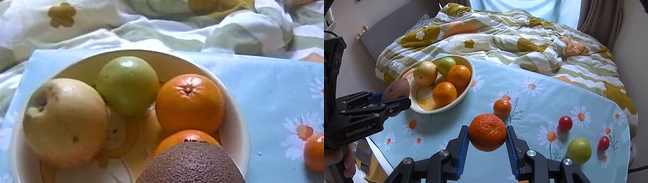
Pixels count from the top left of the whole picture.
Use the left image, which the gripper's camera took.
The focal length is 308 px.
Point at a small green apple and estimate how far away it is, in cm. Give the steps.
Pixel: (127, 86)
Opposite edges: (103, 66), (151, 102)
Span in pixels = √((151 − 103)² + (102 − 66)²) = 60 px
Actual span ≈ 5.3 cm
Depth = focal length × actual span ÷ span in pixels = 308 × 5.3 ÷ 60 = 27.2 cm
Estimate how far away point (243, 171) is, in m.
0.23
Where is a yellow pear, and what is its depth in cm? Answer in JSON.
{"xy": [67, 123], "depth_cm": 20.9}
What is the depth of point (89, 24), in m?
0.64
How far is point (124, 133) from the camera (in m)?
0.27
